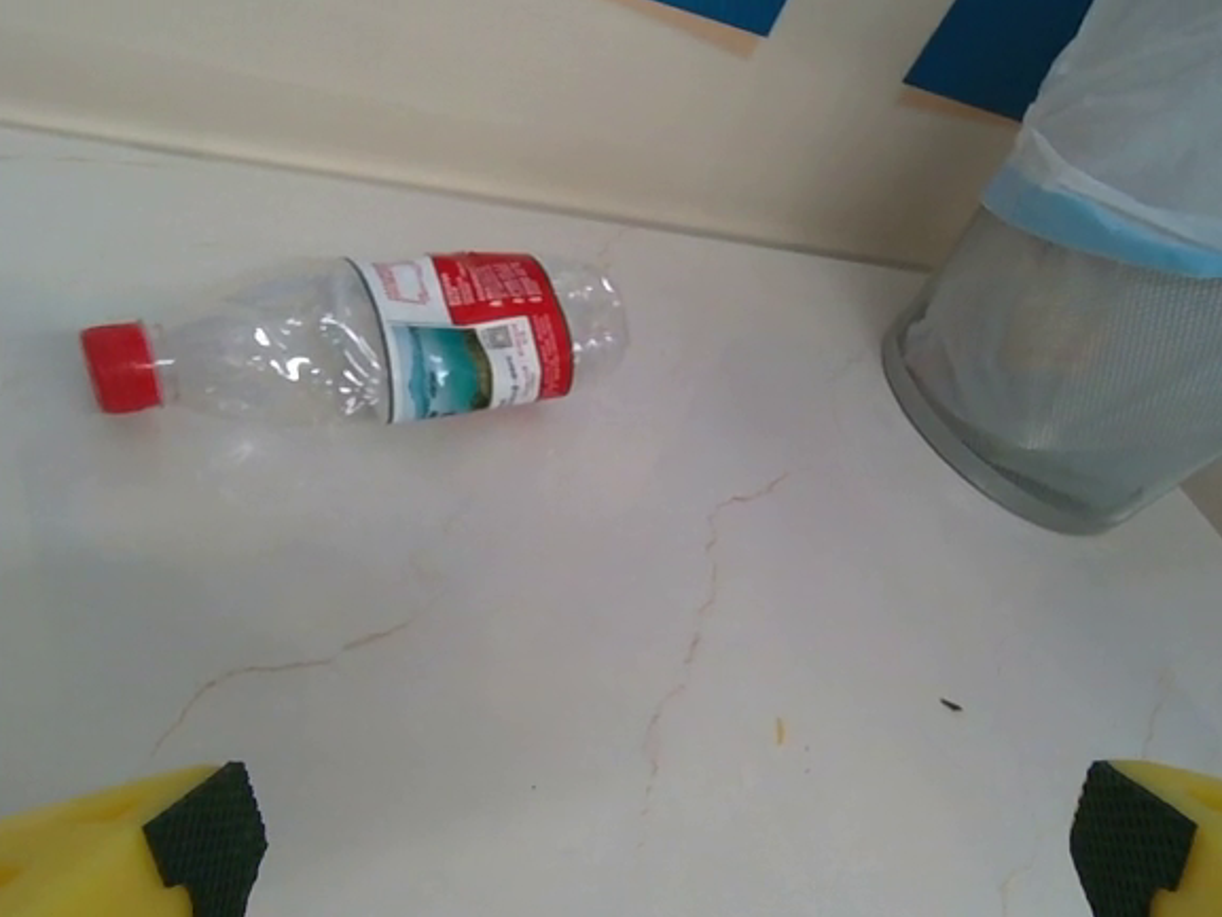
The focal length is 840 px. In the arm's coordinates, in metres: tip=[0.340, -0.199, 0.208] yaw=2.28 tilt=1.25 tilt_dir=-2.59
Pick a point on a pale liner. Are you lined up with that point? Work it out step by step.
Pale liner: pixel (1197, 138)
Going straight down, the gripper lands: below the picture
Error right in the picture ≈ 0.257 m
Error up in the picture ≈ 0.346 m
Picture right, in the arm's axes = (cos(yaw), sin(yaw)) = (cos(2.28), sin(2.28)) = (-0.651, 0.759)
Picture up, in the arm's axes = (-sin(yaw), cos(yaw)) = (-0.759, -0.651)
Move = error right × picture right + error up × picture up = 0.257 × (-0.651, 0.759) + 0.346 × (-0.759, -0.651) = (-0.430, -0.030) m
Goal = tip + move = (0.340, -0.199) + (-0.430, -0.030) = (-0.090, -0.229) m
Length of the move = √((-0.430)² + (-0.030)²) = 0.431 m
Lined up (within 0.02 m)? 0.431 ≥ 0.02, so no
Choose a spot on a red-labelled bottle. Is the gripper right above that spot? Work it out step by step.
Red-labelled bottle: pixel (394, 339)
Going straight down, the gripper lands: below the picture
Error right in the picture ≈ -0.052 m
Error up in the picture ≈ 0.237 m
Picture right, in the arm's axes = (cos(yaw), sin(yaw)) = (cos(2.28), sin(2.28)) = (-0.651, 0.759)
Picture up, in the arm's axes = (-sin(yaw), cos(yaw)) = (-0.759, -0.651)
Move = error right × picture right + error up × picture up = -0.052 × (-0.651, 0.759) + 0.237 × (-0.759, -0.651) = (-0.146, -0.194) m
Goal = tip + move = (0.340, -0.199) + (-0.146, -0.194) = (0.194, -0.393) m
Length of the move = √((-0.146)² + (-0.194)²) = 0.243 m
Lined up (within 0.02 m)? 0.243 ≥ 0.02, so no
